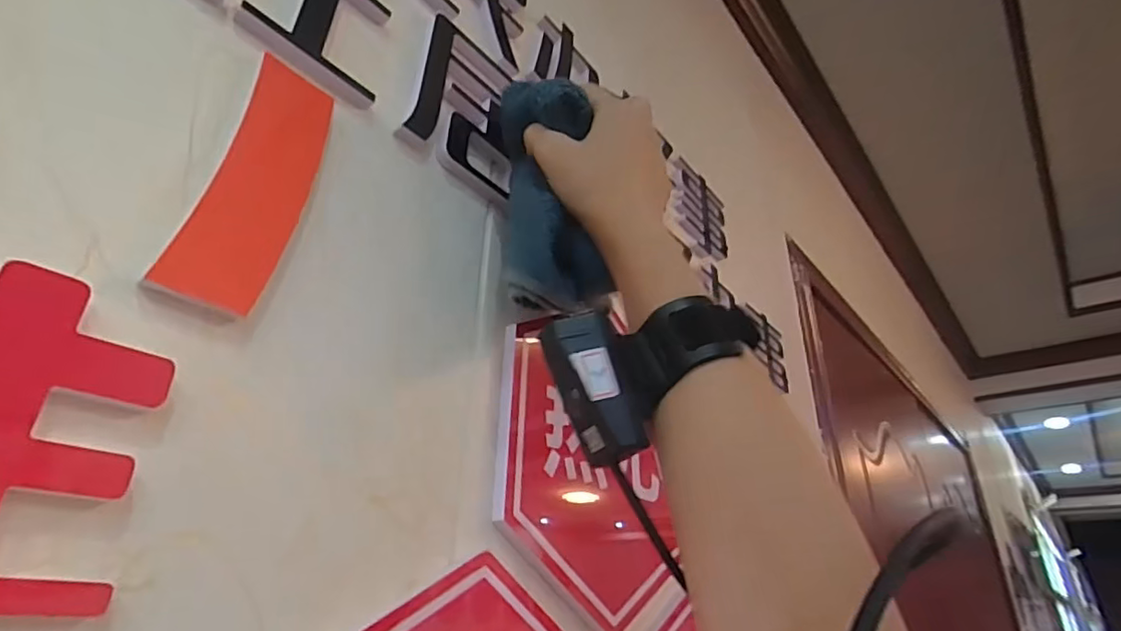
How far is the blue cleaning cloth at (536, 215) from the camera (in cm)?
36.9
